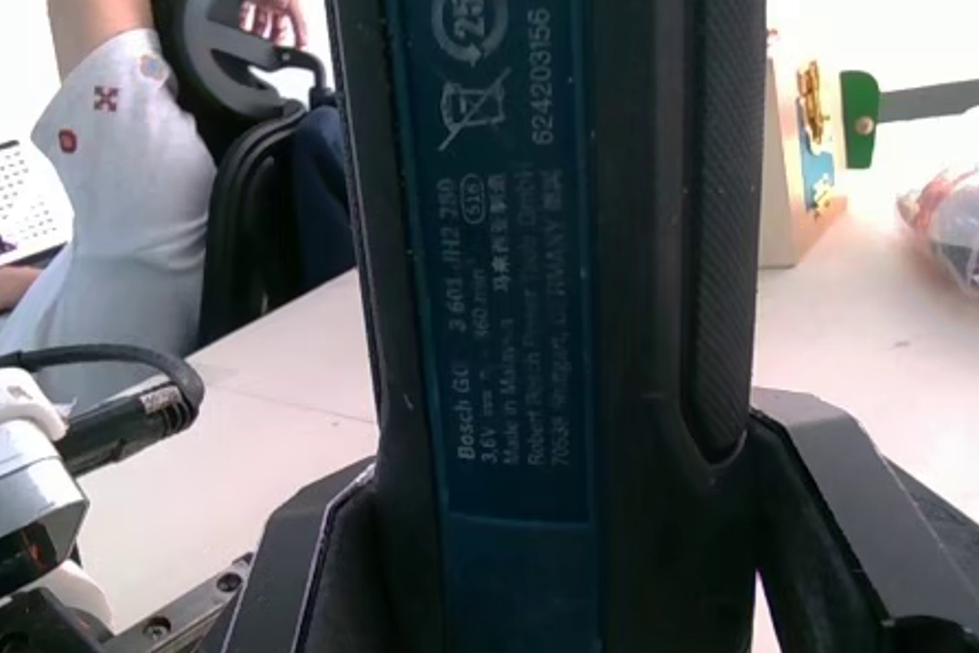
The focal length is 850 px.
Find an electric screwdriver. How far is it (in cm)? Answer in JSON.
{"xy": [550, 71], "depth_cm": 6.1}
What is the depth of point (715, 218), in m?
0.066
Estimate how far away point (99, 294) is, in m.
0.852
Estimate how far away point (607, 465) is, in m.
0.069
